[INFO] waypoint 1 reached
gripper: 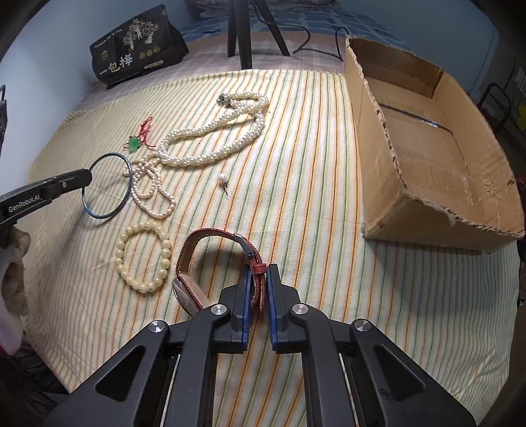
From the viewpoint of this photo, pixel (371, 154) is twelve centimetres away.
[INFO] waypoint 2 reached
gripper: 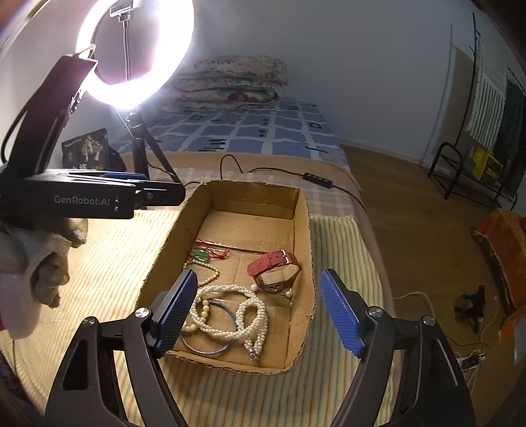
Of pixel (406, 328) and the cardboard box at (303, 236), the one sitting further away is the cardboard box at (303, 236).
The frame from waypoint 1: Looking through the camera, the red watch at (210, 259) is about fourteen centimetres away.
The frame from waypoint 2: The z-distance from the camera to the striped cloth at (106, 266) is twenty-six centimetres.
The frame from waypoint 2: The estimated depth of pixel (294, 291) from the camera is twenty-four centimetres.
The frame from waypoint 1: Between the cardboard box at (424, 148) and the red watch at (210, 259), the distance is twenty-three centimetres.
